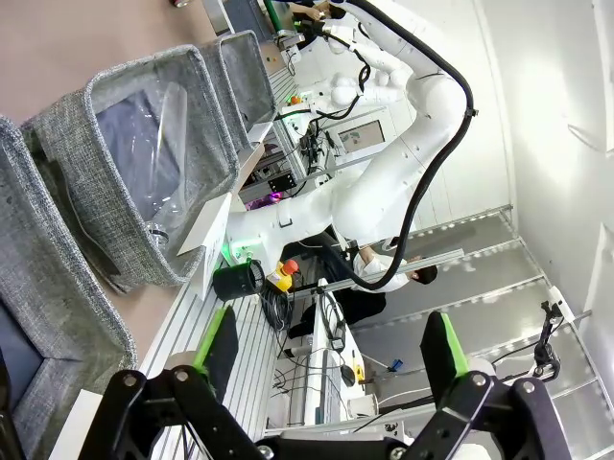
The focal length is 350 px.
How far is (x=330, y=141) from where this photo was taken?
2514mm

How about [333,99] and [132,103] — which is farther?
[333,99]

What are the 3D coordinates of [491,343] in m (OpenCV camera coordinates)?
(1.621, 0.952, 2.653)

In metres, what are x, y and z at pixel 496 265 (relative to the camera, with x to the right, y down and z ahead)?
(1.917, 0.312, 3.151)

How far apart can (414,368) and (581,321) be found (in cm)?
158.9

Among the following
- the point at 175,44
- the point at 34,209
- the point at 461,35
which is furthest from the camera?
the point at 461,35

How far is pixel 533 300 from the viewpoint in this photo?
8.979 feet

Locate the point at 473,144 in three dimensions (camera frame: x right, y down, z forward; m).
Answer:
(1.646, -0.898, 3.089)

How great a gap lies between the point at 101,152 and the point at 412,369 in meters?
3.086

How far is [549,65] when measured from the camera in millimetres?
1869

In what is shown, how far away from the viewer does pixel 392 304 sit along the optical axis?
10.983ft

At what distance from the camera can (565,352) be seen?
90.56 inches

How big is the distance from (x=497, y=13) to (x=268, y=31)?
208.7 cm

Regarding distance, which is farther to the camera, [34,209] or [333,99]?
[333,99]

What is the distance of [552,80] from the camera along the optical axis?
1.915 meters

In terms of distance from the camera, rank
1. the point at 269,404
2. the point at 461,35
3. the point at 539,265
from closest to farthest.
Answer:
the point at 269,404
the point at 461,35
the point at 539,265

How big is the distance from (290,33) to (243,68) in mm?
1177

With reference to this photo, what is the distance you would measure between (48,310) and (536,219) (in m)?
3.538

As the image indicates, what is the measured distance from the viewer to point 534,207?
2.801 metres

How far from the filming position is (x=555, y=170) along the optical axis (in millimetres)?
2278

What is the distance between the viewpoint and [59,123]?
23.0cm

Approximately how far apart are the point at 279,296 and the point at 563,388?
8.762 feet

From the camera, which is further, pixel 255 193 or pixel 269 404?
pixel 255 193
